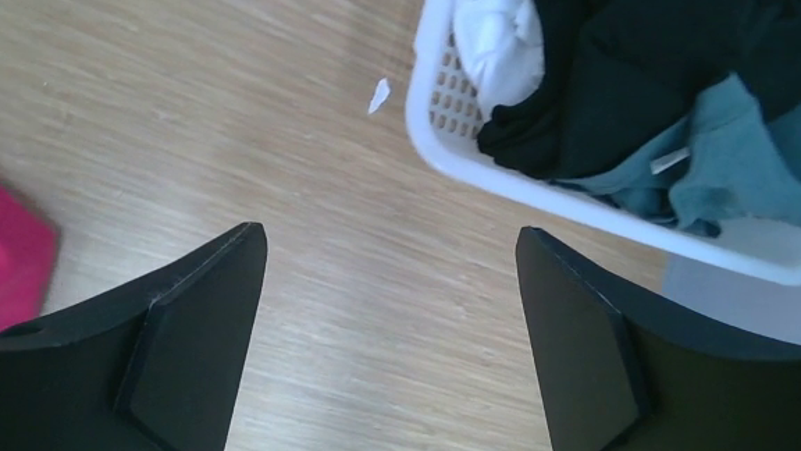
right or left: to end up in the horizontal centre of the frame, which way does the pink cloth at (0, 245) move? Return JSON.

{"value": "right"}

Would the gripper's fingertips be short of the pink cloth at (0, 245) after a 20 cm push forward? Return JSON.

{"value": false}

